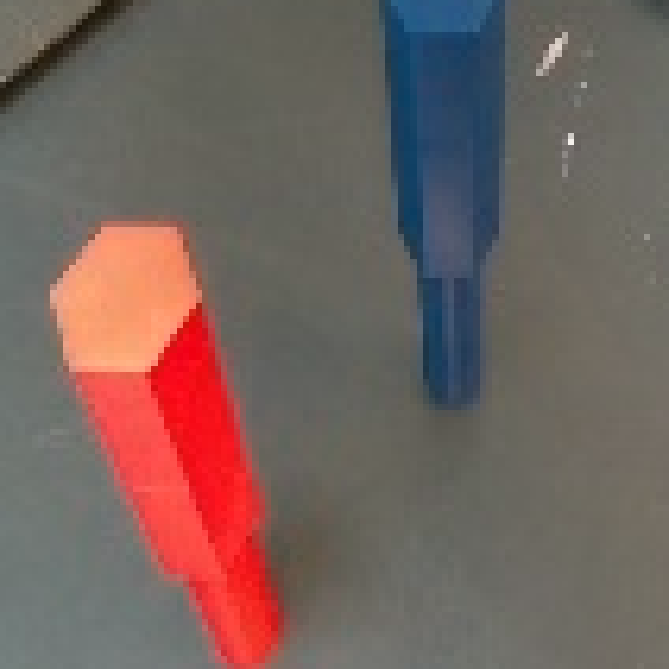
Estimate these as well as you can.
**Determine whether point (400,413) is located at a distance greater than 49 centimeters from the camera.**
nope

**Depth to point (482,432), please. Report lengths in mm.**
248 millimeters

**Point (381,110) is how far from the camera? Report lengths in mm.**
298 millimeters

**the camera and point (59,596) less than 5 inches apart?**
nope

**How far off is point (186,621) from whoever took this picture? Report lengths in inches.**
9.3 inches

